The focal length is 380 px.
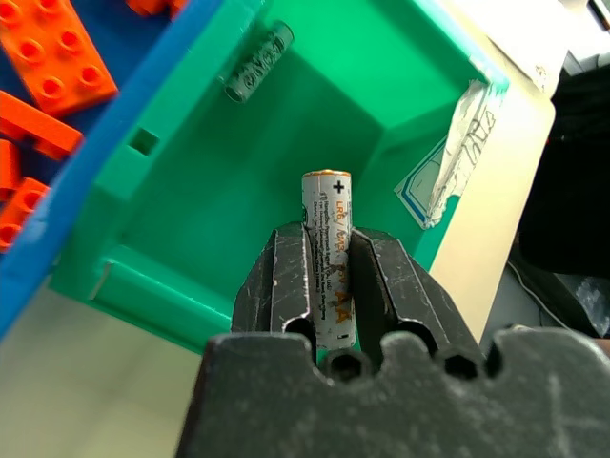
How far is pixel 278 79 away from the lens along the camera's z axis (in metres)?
0.215

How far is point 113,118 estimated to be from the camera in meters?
0.116

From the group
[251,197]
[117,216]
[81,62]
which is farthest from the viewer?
[251,197]

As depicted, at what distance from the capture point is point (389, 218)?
20.3cm

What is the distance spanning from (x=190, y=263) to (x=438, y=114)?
155 mm

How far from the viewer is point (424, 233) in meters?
0.174

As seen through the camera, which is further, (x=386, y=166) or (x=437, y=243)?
(x=386, y=166)

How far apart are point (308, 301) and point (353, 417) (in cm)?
2.2

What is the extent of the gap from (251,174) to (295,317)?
16.0 cm

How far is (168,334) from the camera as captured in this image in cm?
15.8

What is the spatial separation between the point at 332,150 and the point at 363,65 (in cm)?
5.1

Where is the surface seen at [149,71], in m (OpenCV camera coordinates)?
(-0.049, -0.051, 0.121)

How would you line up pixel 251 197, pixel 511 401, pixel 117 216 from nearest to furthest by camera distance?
pixel 511 401 → pixel 117 216 → pixel 251 197

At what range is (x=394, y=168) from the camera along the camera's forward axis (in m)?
0.223

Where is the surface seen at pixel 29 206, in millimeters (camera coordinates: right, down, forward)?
(-107, -9, 146)

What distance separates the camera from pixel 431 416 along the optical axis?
4.8cm

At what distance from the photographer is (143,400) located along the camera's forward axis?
17.8 cm

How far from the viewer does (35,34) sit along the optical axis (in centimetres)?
15.3

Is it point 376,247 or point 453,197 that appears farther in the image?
point 453,197

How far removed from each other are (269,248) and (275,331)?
0.093ft

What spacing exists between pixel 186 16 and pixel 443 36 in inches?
4.40

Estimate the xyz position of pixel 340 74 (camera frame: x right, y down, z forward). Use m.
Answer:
(0.024, -0.091, 0.222)

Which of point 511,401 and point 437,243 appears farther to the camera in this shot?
point 437,243
